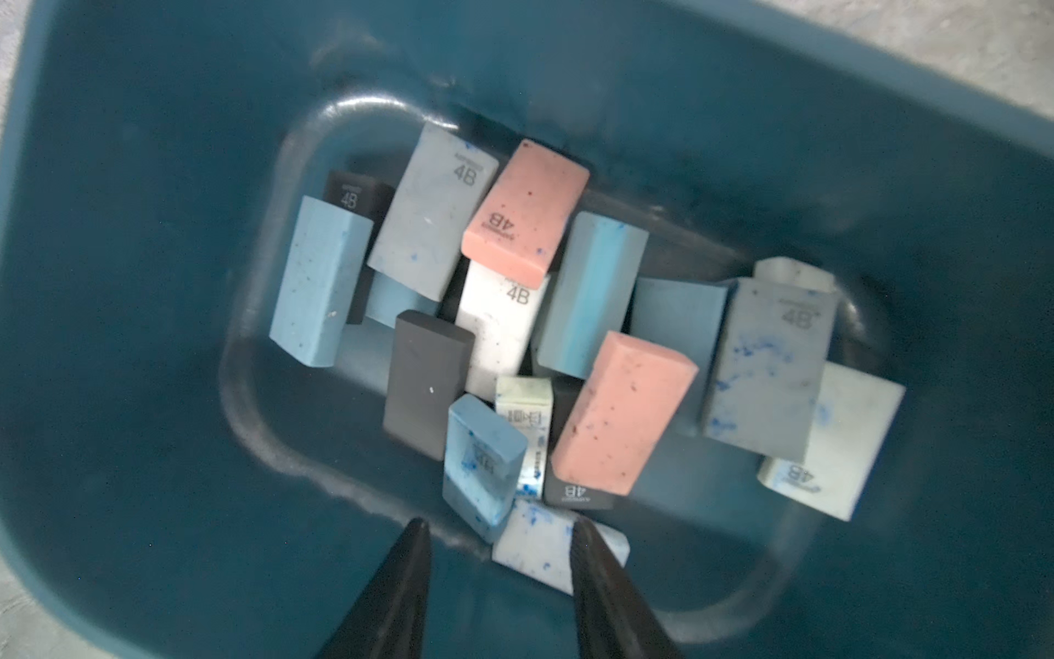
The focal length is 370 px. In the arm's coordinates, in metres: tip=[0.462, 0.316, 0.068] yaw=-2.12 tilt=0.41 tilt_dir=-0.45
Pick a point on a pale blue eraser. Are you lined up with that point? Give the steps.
Pale blue eraser: pixel (482, 462)
Where the gripper would land: (508, 504)
Gap right in the picture ≈ -0.008 m
Gap up in the picture ≈ 0.013 m
Picture right, in the arm's axes = (cos(yaw), sin(yaw)) = (cos(-2.12), sin(-2.12)) = (-0.522, -0.853)
Picture up, in the arm's axes = (-sin(yaw), cos(yaw)) = (0.853, -0.522)
Move = gap right × picture right + gap up × picture up = -0.008 × (-0.522, -0.853) + 0.013 × (0.853, -0.522) = (0.015, 0.000) m
New position = tip + move = (0.462, 0.316) + (0.015, 0.000) = (0.477, 0.316) m
Length of the move = √(0.015² + 0.000²) = 0.015 m
Lined up (within 0.02 m)? 0.015 < 0.02, so yes
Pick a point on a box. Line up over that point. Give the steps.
Box: pixel (141, 285)
Where the gripper would land: (508, 504)
Gap right in the picture ≈ -0.104 m
Gap up in the picture ≈ 0.062 m
Picture right, in the arm's axes = (cos(yaw), sin(yaw)) = (cos(-2.12), sin(-2.12)) = (-0.522, -0.853)
Picture up, in the arm's axes = (-sin(yaw), cos(yaw)) = (0.853, -0.522)
Move = gap right × picture right + gap up × picture up = -0.104 × (-0.522, -0.853) + 0.062 × (0.853, -0.522) = (0.107, 0.056) m
New position = tip + move = (0.462, 0.316) + (0.107, 0.056) = (0.569, 0.372) m
Length of the move = √(0.107² + 0.056²) = 0.121 m
Already lined up (within 0.02 m)? 0.121 ≥ 0.02, so no
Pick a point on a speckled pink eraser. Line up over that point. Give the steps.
Speckled pink eraser: pixel (626, 410)
Where the gripper would land: (508, 504)
Gap right in the picture ≈ 0.033 m
Gap up in the picture ≈ 0.029 m
Picture right, in the arm's axes = (cos(yaw), sin(yaw)) = (cos(-2.12), sin(-2.12)) = (-0.522, -0.853)
Picture up, in the arm's axes = (-sin(yaw), cos(yaw)) = (0.853, -0.522)
Move = gap right × picture right + gap up × picture up = 0.033 × (-0.522, -0.853) + 0.029 × (0.853, -0.522) = (0.008, -0.043) m
New position = tip + move = (0.462, 0.316) + (0.008, -0.043) = (0.470, 0.273) m
Length of the move = √(0.008² + (-0.043)²) = 0.044 m
Already lined up (within 0.02 m)? 0.044 ≥ 0.02, so no
